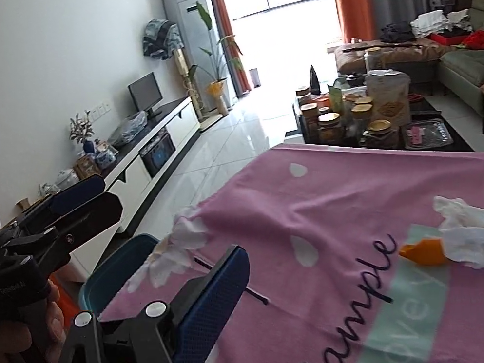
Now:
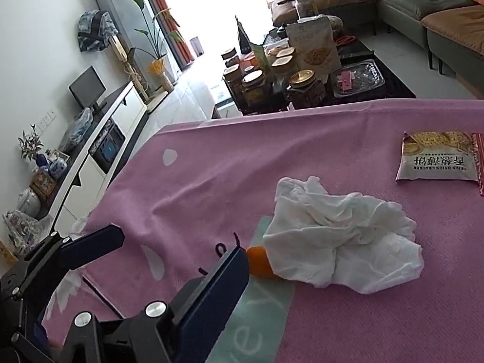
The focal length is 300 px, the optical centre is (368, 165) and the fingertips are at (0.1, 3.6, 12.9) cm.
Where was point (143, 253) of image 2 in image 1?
[290, 243]
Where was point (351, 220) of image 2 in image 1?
out of view
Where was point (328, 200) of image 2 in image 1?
[479, 212]
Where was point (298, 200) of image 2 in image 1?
[456, 211]
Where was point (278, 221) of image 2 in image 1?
[448, 223]
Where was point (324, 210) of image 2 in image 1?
[478, 218]
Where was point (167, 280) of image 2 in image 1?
[325, 266]
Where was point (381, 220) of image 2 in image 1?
out of view
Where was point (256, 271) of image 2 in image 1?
[420, 259]
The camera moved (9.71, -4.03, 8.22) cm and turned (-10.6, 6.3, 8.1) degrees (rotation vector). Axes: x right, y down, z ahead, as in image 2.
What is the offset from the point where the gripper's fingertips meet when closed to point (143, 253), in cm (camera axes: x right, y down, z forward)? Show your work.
Same point in image 1: (290, 243)
Lens distortion: too large to triangulate
Estimated depth ≈ 20.2 cm
Right of the camera ≈ -20.0 cm
Down from the camera ≈ 7.8 cm
Offset = (right, down, depth) - fingertips = (-20.0, 7.8, 20.2) - (0.1, 3.6, 12.9) = (-20.1, 4.2, 7.3) cm
Between the fingers? no
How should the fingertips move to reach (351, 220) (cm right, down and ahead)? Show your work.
Same point in image 1: out of view, so can't triangulate
Estimated depth ≈ 17.5 cm
Right of the camera = (x - centre x) × depth / focal length = (351 - 368) × 17.5 / 300 = -1.0 cm
Down from the camera = (y - centre y) × depth / focal length = (220 - 165) × 17.5 / 300 = 3.2 cm
Offset = (right, down, depth) - fingertips = (-1.0, 3.2, 17.5) - (0.1, 3.6, 12.9) = (-1.1, -0.4, 4.6) cm
Between the fingers? no
